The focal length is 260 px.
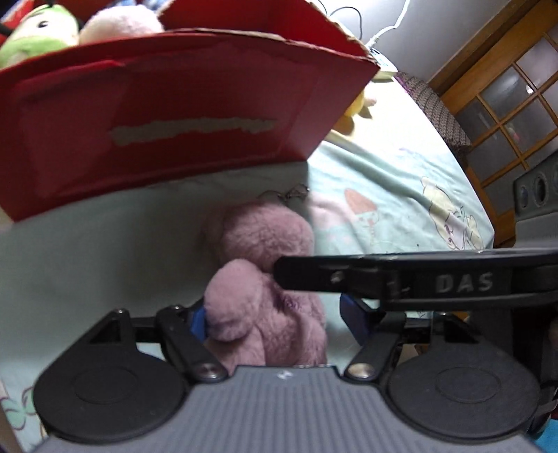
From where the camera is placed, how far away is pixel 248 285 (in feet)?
0.417

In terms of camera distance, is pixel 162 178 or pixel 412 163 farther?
pixel 412 163

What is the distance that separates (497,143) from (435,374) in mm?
1642

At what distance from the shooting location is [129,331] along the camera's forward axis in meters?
0.074

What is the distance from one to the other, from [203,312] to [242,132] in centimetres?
12.5

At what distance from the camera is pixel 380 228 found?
266 millimetres

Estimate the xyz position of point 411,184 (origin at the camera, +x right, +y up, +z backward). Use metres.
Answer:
(0.172, 0.065, -0.330)

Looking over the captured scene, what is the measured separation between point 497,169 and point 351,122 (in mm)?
1398

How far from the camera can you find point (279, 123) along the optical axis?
0.598 feet

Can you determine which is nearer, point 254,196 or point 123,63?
point 123,63

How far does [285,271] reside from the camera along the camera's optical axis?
0.127m

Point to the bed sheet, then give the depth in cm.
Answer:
(383, 195), 29.2 cm

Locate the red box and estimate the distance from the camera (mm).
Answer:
(167,115), 126 mm

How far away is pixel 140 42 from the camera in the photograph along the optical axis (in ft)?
0.248

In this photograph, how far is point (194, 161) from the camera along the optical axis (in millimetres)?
180

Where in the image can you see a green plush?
(38, 35)

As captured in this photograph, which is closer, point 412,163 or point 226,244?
point 226,244

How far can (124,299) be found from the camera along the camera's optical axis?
0.141 metres

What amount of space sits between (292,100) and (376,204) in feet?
0.533

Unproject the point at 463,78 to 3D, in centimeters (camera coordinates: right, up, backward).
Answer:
(104.4, 91.2, -107.6)

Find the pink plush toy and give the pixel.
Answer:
[265, 278]
